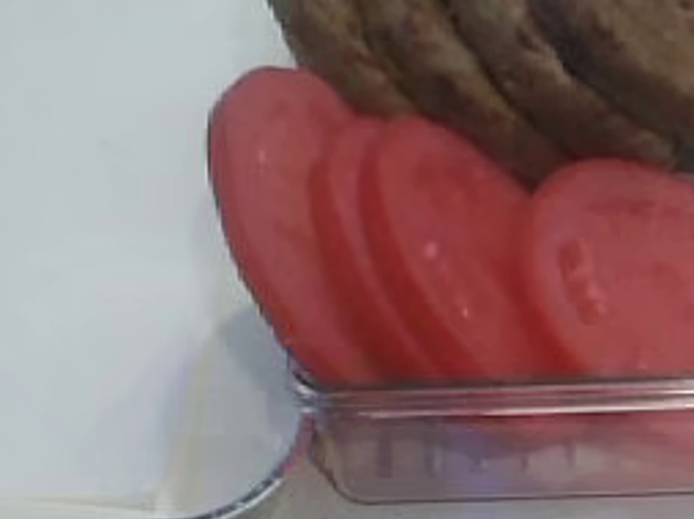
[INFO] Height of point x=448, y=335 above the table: 54 mm.
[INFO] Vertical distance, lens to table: 266 mm.
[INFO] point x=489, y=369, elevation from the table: 47 mm.
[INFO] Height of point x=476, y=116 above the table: 43 mm.
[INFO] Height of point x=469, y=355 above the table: 51 mm.
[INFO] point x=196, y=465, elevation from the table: 0 mm.
